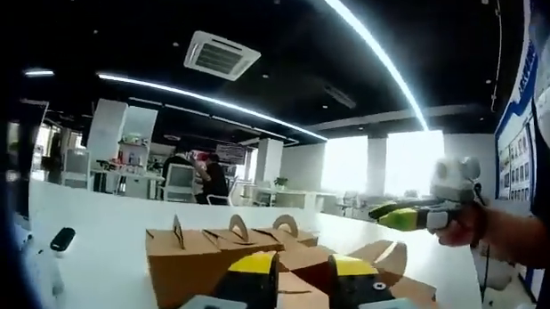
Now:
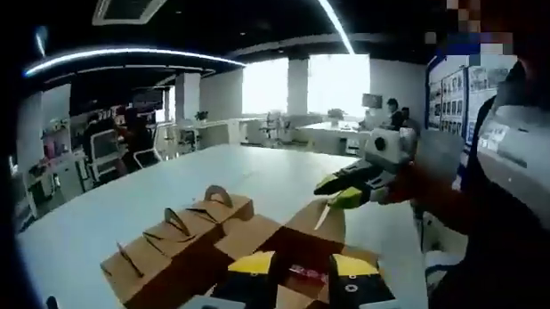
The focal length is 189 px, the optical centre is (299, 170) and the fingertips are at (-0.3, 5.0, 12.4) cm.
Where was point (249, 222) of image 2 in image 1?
[310, 248]
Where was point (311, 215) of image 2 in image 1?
[373, 250]
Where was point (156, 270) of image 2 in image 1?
[200, 251]
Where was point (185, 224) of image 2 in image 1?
[247, 234]
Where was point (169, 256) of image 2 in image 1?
[219, 248]
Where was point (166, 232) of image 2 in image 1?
[226, 235]
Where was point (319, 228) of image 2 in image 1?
[379, 261]
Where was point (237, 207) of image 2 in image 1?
[302, 238]
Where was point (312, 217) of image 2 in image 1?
[374, 253]
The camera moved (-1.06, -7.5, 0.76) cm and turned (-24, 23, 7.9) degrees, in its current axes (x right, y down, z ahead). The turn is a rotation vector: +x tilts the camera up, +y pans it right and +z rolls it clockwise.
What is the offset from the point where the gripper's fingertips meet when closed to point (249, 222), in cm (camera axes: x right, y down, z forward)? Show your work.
In image 1: (310, 248)
Lens distortion: small
Corrected for the turn = (310, 248) rotated by (24, -23, -7.9) degrees = (238, 169)
Parallax in y = 169 − 222 = -53 px
Pixels from centre = 169 − 170 = -1 px
Depth = (focal length × move down − pixels from centre × move ahead) ÷ parallax = (189 × (-7.5) − (-1) × 0.76) ÷ (-53) = (-1417.5 − (-0.76)) ÷ (-53) = -1416.74 ÷ (-53) = 26.7 cm
Right of the camera ≈ -7.4 cm
Down from the camera ≈ 7.8 cm
Offset = (right, down, depth) − fingertips = (-7.4, 7.8, 26.7) − (-0.3, 5.0, 12.4) = (-7.1, 2.8, 14.3) cm
Between the fingers? no
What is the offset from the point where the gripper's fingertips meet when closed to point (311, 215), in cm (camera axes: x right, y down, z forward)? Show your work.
In image 1: (373, 250)
Lens distortion: too large to triangulate
Depth ≈ 29.2 cm
Right of the camera ≈ 1.9 cm
Down from the camera ≈ 7.1 cm
Offset = (right, down, depth) − fingertips = (1.9, 7.1, 29.2) − (-0.3, 5.0, 12.4) = (2.2, 2.1, 16.8) cm
Between the fingers? no
